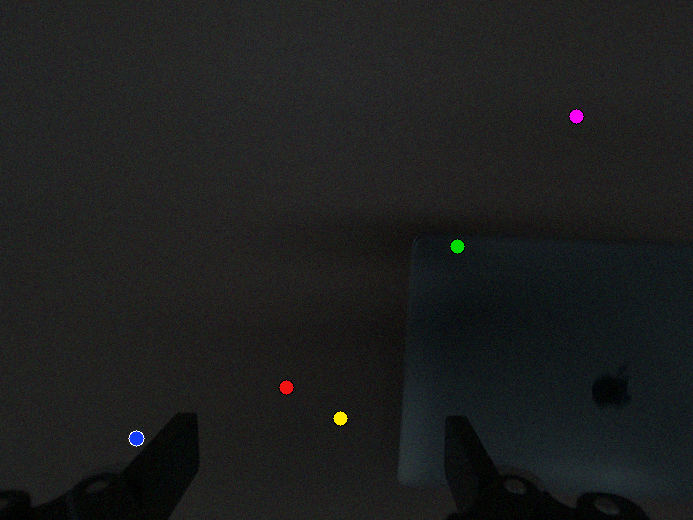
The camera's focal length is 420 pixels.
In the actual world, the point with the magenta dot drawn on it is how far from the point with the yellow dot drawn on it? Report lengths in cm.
The estimated distance from the point with the yellow dot drawn on it to the point with the magenta dot drawn on it is 28 centimeters.

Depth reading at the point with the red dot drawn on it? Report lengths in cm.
From the viewpoint of this photo, the point with the red dot drawn on it is 33 centimeters away.

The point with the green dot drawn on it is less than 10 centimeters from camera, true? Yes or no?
No.

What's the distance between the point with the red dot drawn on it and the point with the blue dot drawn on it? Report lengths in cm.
The 3D distance between the point with the red dot drawn on it and the point with the blue dot drawn on it comes to 14 centimeters.

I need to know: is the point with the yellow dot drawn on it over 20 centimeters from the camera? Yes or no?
Yes.

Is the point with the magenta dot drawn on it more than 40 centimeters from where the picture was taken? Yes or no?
No.

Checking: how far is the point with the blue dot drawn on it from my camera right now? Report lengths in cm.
From where the picture was taken, the point with the blue dot drawn on it is about 35 centimeters away.

